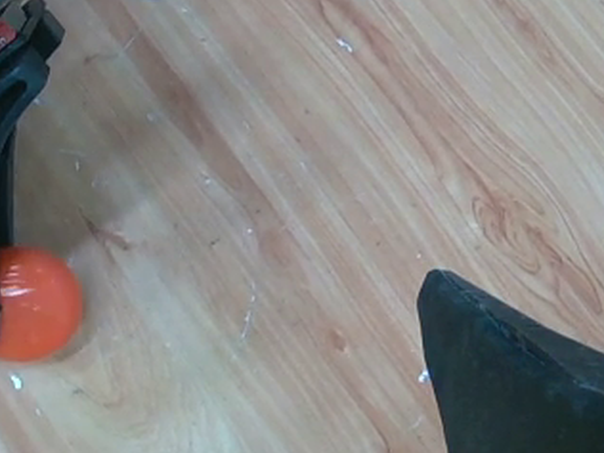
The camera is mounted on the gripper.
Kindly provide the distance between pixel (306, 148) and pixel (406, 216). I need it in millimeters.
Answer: ~57 mm
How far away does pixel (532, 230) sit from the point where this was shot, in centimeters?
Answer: ~37.5 cm
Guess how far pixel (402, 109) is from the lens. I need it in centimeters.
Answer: ~36.9 cm
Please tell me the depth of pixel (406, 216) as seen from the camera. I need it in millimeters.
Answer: ~360 mm
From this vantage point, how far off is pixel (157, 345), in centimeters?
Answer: ~32.0 cm
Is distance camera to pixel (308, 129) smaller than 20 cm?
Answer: Nope
